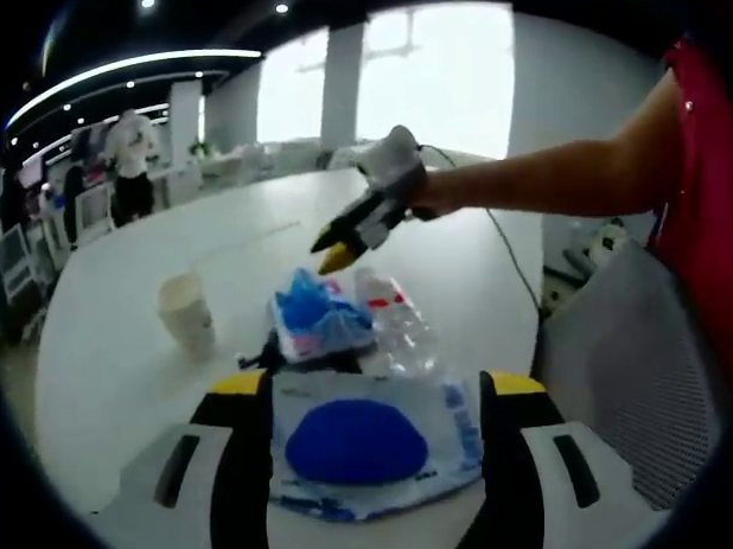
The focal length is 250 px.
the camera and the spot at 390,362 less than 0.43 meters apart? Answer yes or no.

Yes.

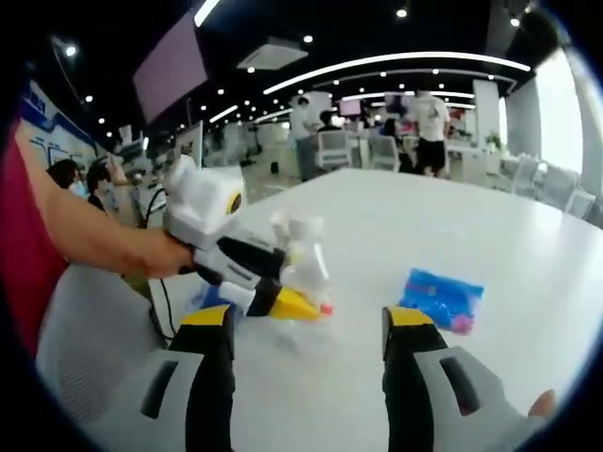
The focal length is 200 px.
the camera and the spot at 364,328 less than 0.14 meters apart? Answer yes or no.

No.

